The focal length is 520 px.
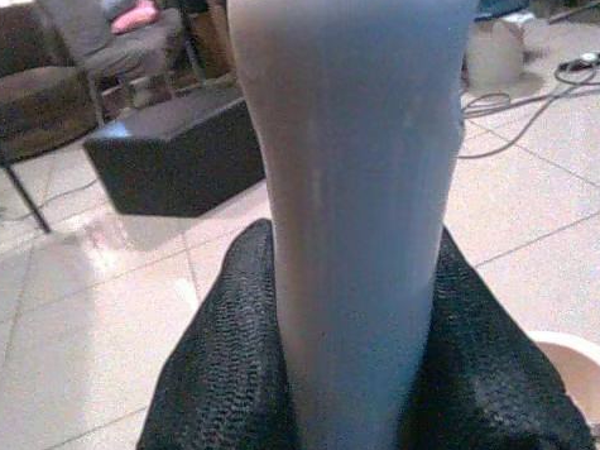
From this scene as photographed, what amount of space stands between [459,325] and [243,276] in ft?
0.095

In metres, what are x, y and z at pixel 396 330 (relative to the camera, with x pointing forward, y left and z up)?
(0.058, -0.011, -0.012)

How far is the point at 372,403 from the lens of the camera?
62mm

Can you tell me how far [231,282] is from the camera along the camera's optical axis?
0.235 feet

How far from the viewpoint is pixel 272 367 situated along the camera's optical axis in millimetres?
61

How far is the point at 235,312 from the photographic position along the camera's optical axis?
65 millimetres

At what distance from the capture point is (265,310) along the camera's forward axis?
0.216 feet

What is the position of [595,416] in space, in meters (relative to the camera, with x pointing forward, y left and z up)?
(0.515, -0.288, -0.187)

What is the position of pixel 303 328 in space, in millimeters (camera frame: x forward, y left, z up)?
(61, 0, -12)

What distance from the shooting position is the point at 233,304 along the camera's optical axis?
0.219 feet

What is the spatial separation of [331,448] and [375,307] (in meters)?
0.021

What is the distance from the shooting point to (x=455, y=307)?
0.067 metres

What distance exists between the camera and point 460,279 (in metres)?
0.071

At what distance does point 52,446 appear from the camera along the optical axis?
40.03 inches
